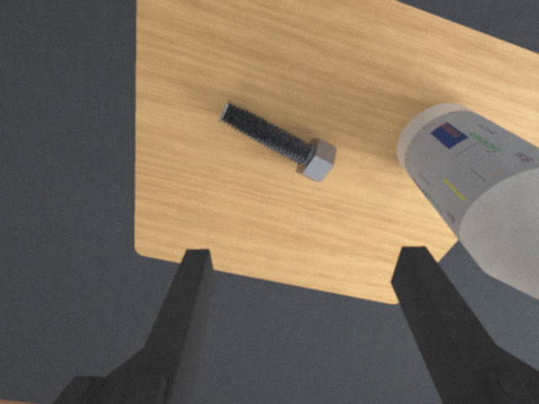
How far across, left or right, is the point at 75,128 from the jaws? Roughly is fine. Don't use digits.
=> left by fifteen centimetres
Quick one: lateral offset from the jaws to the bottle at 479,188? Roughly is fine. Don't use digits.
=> right by eight centimetres
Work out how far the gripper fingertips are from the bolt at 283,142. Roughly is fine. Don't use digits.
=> nine centimetres
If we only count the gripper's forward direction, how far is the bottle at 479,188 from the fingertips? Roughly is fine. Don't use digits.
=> three centimetres
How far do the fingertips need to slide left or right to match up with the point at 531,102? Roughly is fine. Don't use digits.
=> right by fifteen centimetres
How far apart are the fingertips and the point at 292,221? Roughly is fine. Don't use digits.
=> thirteen centimetres
